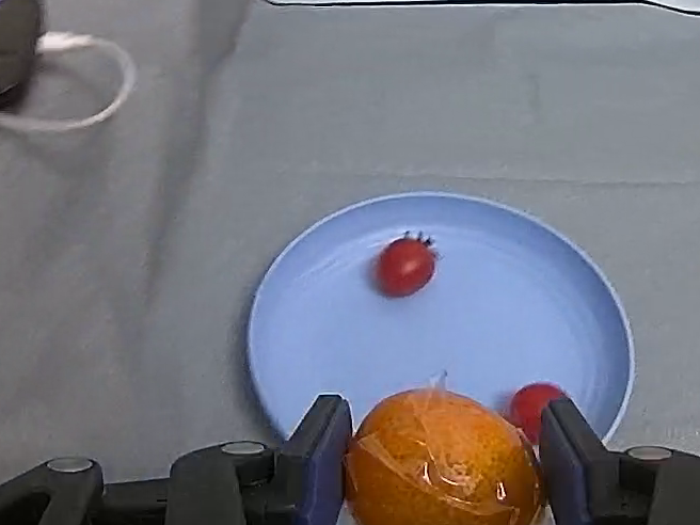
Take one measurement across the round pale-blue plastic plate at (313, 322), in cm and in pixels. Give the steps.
Real size ≈ 20.2 cm
Opposite edges: (247, 315), (623, 310)
Size in the image = √((623 - 247)² + (315 - 310)²) = 376 px
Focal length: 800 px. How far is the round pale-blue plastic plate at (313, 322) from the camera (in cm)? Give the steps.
Depth = focal length × real size / size in the image = 800 × 20.2 / 376 = 43.0 cm
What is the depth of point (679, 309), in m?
0.466
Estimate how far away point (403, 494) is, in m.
0.122
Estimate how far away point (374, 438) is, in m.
0.128
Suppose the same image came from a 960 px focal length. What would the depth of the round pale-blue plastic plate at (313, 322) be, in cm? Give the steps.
Depth = focal length × real size / size in the image = 960 × 20.2 / 376 = 51.6 cm
